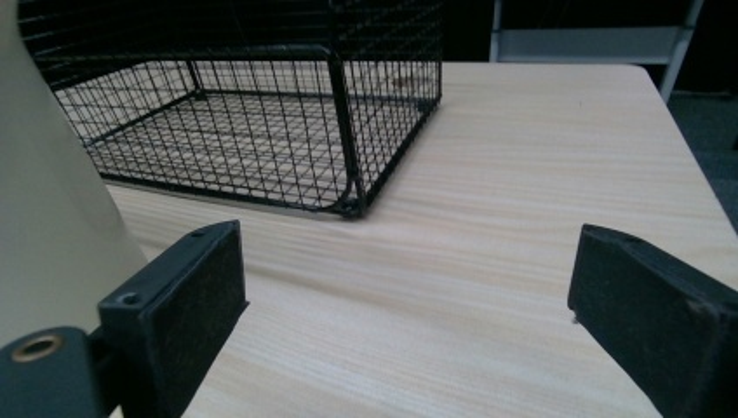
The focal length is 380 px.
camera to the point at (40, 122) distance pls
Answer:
4.9 in
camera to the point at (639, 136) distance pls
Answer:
11.3 in
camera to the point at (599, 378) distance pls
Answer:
5.6 in
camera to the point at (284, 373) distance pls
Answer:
6.2 in
